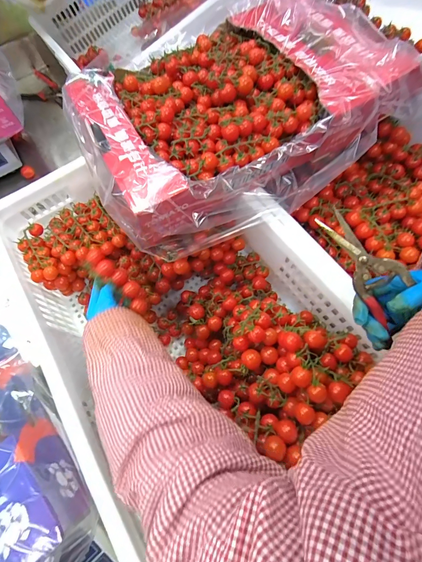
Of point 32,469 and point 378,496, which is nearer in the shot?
point 378,496

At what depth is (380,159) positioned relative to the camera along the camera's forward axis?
0.64 m

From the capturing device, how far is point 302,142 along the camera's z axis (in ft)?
1.43

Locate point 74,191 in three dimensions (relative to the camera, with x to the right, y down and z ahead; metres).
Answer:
(-0.269, -0.179, 0.557)

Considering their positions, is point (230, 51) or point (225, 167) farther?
point (230, 51)

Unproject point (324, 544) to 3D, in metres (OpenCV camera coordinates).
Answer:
(0.055, 0.128, 0.174)

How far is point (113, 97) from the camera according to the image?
43.4cm

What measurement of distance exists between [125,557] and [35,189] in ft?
1.76

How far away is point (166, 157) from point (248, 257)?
250 mm

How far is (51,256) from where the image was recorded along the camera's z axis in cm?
52.1

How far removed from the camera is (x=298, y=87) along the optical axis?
46.0 cm

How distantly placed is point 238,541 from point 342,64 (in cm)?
56.9

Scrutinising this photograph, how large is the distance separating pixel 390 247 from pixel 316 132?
249mm

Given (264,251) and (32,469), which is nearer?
(32,469)

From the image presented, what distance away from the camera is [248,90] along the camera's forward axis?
0.45 m

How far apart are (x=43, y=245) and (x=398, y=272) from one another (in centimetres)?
54.0

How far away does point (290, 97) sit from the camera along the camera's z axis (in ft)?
1.51

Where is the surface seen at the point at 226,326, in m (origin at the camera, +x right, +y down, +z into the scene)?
(0.023, 0.069, 0.522)

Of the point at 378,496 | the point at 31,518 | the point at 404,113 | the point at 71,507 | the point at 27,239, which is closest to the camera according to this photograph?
the point at 378,496

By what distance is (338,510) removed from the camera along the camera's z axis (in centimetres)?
18.9

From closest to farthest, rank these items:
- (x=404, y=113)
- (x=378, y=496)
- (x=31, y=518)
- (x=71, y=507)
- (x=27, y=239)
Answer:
(x=378, y=496)
(x=31, y=518)
(x=71, y=507)
(x=404, y=113)
(x=27, y=239)

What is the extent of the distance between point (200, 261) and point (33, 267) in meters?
0.30

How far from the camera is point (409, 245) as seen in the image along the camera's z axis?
534mm
